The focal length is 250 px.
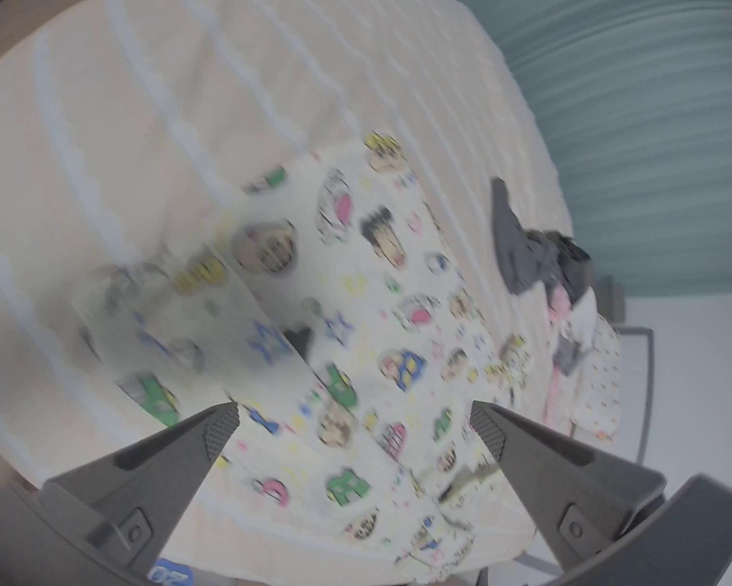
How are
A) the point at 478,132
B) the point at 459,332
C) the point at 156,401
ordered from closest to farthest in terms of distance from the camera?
the point at 156,401
the point at 459,332
the point at 478,132

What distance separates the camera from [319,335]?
189 millimetres

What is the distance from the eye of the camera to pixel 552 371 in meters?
0.649

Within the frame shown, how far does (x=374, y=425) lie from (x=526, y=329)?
427 mm

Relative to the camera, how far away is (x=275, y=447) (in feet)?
0.505

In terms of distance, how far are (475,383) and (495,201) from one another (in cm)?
30.5

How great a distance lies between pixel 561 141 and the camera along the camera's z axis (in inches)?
37.56

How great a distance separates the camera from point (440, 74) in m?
0.339

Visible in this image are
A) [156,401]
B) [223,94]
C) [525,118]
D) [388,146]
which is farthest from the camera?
[525,118]

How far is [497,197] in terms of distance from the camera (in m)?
0.398

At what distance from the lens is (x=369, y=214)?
23.1cm

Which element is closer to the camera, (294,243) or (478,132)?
(294,243)

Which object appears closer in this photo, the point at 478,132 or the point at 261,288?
the point at 261,288

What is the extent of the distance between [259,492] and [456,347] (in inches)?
10.41

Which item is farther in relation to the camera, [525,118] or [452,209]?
[525,118]

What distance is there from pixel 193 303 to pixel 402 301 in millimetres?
185

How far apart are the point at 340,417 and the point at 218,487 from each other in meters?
0.108

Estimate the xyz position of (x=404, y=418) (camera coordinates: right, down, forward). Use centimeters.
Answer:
(4.3, 13.6, 25.4)

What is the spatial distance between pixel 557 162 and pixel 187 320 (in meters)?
1.633

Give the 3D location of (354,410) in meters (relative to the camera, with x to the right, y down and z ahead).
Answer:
(-0.009, 0.102, 0.206)

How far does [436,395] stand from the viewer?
28.4 centimetres

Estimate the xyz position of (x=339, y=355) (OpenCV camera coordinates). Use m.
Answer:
(-0.022, 0.052, 0.203)

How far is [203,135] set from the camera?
0.141 meters
